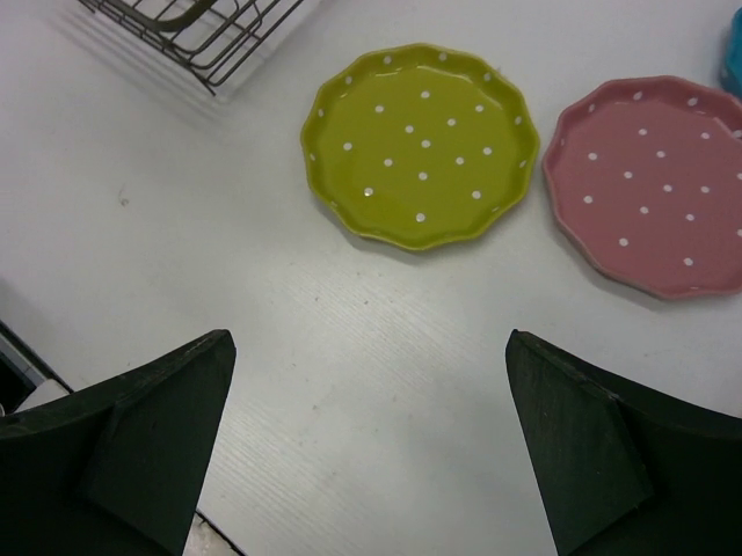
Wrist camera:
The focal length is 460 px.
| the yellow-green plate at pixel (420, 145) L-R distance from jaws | Right 4.3 centimetres |
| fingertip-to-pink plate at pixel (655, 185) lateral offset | Right 23.3 centimetres |
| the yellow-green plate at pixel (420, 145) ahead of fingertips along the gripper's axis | 25.6 centimetres |
